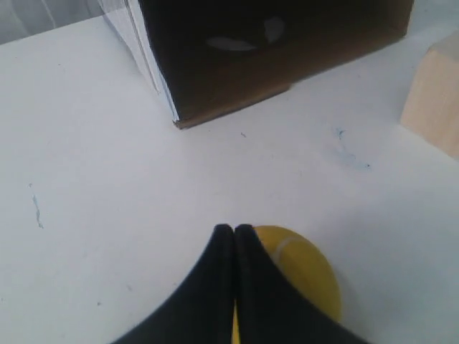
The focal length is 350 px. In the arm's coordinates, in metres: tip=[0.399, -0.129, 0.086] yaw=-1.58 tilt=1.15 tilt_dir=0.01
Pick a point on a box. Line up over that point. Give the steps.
Box: at (217, 56)
Where the gripper would land: (238, 336)
Gap right in the image ≈ -0.015 m
Gap up in the image ≈ 0.256 m
Image right, in the arm's axes = (cos(yaw), sin(yaw)) = (cos(-1.58), sin(-1.58)) = (-0.009, -1.000)
Image up, in the arm's axes = (-sin(yaw), cos(yaw)) = (1.000, -0.009)
Move = gap right × image right + gap up × image up = -0.015 × (-0.009, -1.000) + 0.256 × (1.000, -0.009) = (0.256, 0.013) m
Target = tip + move = (0.399, -0.129) + (0.256, 0.013) = (0.655, -0.116) m
Length of the move = √(0.256² + 0.013²) = 0.256 m
Already lined up (within 0.02 m)? 0.256 ≥ 0.02, so no
